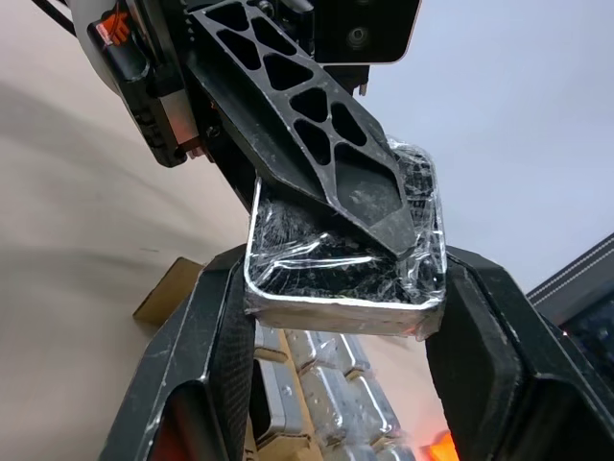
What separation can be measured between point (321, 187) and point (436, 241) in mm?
26

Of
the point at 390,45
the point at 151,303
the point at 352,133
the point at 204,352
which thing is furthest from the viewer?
the point at 151,303

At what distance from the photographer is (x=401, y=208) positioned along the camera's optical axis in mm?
80

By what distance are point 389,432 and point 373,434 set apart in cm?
1.1

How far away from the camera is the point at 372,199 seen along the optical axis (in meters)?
0.081

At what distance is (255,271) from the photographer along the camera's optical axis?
0.075 m

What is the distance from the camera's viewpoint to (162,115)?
0.108 metres

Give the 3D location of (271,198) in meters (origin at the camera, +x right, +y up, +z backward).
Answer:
(-0.007, 0.007, -0.085)

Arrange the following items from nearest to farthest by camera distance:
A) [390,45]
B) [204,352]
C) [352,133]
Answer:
1. [204,352]
2. [352,133]
3. [390,45]

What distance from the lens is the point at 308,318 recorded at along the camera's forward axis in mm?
77

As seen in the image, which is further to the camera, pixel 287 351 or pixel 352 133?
pixel 287 351

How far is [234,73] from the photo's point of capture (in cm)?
9.1

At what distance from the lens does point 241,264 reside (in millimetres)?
80

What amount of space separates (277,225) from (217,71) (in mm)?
44

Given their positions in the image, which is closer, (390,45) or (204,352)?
(204,352)

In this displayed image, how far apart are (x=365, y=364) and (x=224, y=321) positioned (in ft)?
0.785

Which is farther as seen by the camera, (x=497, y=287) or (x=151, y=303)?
(x=151, y=303)

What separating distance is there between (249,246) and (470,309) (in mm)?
43

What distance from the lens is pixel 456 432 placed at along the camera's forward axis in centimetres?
7.1

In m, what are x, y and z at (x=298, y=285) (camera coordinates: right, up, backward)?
(-0.001, -0.011, -0.074)

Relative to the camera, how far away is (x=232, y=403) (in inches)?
2.65

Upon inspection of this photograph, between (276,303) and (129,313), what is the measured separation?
6.62 inches

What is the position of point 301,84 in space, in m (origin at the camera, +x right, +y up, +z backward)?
(0.000, 0.033, -0.088)
